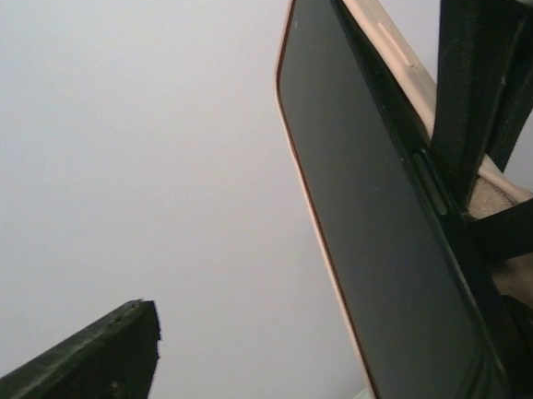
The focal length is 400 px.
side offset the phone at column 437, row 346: right 1.1in
